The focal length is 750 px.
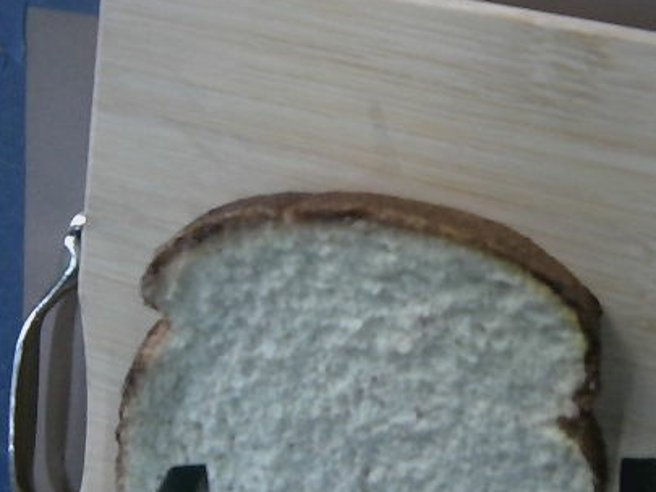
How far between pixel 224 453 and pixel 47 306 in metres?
0.064

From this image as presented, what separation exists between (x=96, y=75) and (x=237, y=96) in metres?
0.033

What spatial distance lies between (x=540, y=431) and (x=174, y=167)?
92 mm

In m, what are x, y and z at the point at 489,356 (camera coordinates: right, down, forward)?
(0.030, 0.021, 0.140)

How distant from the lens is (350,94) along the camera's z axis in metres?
0.149

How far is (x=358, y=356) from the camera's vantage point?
0.148 meters

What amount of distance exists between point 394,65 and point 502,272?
0.045m

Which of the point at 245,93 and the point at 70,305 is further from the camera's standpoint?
the point at 70,305

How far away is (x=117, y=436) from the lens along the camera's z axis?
0.169 m

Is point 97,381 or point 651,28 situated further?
point 97,381

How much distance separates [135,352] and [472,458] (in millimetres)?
83

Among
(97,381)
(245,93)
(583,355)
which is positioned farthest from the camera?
(97,381)

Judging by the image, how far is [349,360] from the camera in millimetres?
149

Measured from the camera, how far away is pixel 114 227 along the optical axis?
17.3 centimetres

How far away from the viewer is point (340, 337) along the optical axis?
0.486 ft

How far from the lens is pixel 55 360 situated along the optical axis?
20.3 centimetres

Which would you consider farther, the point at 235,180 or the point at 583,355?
the point at 235,180

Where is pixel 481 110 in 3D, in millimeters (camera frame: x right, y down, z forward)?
(29, -26, 143)

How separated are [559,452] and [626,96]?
0.220 ft

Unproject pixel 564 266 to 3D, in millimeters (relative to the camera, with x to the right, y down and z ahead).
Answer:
(46, 4, 146)

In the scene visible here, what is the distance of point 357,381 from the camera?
149mm

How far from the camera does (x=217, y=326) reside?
156 millimetres

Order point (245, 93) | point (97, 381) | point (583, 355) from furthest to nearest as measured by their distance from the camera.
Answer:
point (97, 381), point (245, 93), point (583, 355)
